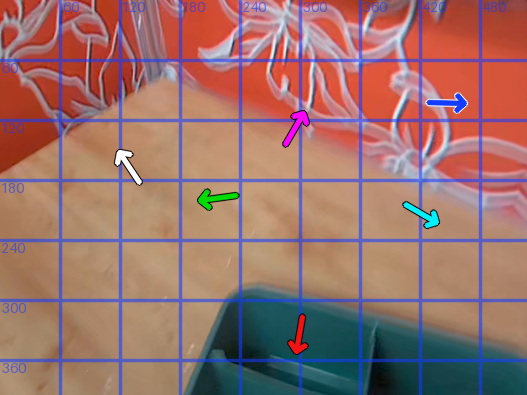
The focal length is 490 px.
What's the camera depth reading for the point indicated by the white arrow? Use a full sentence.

The point indicated by the white arrow sits 71.7 cm from the camera.

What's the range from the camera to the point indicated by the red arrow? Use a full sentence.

The z-distance from the camera to the point indicated by the red arrow is 44.5 cm.

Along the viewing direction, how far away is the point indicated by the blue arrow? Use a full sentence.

The camera is separated from the point indicated by the blue arrow by 57.0 cm.

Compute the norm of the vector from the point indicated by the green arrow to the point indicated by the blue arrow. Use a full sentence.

The distance of the point indicated by the green arrow from the point indicated by the blue arrow is about 32.6 cm.

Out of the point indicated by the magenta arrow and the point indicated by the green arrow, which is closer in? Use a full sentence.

Between the point indicated by the magenta arrow and the point indicated by the green arrow, the one that comes first in depth is the point indicated by the green arrow.

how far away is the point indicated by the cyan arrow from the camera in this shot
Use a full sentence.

The range from the camera to the point indicated by the cyan arrow is 58.3 cm.

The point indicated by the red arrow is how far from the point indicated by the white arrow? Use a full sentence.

Measured in 3D, the distance from the point indicated by the white arrow to the point indicated by the red arrow is 41.3 cm.

